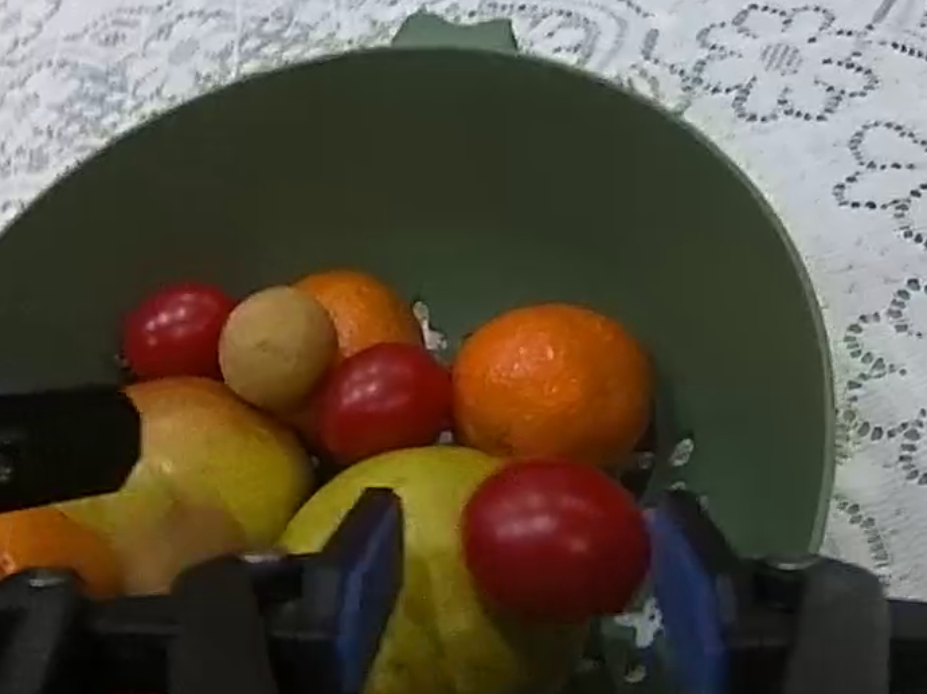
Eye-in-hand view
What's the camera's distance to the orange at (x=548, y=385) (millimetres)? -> About 219 mm.
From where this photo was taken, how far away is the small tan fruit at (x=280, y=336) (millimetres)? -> About 219 mm.
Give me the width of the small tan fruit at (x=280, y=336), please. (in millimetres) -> About 25 mm.
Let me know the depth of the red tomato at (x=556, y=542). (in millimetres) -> About 145 mm.
